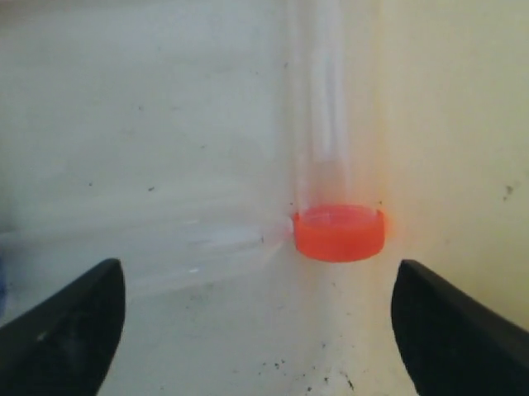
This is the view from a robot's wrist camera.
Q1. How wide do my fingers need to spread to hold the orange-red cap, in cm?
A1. Best guess: 2 centimetres.

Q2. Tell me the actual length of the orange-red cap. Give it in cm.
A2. around 4 centimetres

